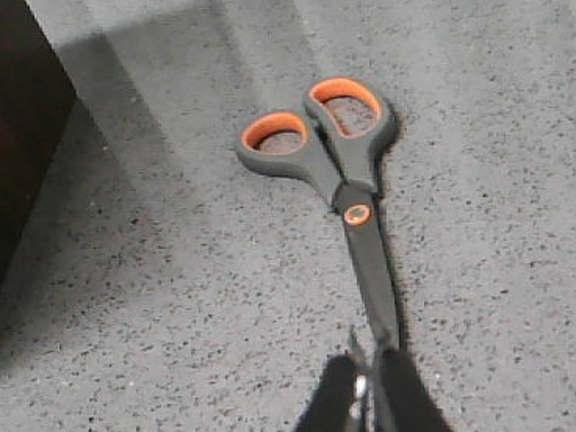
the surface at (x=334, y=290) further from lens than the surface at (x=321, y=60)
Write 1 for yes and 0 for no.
0

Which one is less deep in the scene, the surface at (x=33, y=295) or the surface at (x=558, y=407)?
The surface at (x=558, y=407).

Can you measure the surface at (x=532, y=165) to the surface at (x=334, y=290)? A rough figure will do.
Approximately 0.10 metres.

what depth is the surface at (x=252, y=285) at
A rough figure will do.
Approximately 0.32 metres.

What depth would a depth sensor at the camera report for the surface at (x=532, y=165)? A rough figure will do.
Approximately 0.32 metres.

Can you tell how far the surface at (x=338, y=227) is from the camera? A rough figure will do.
Approximately 0.33 metres.

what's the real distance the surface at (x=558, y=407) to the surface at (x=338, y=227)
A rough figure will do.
Approximately 0.13 metres.

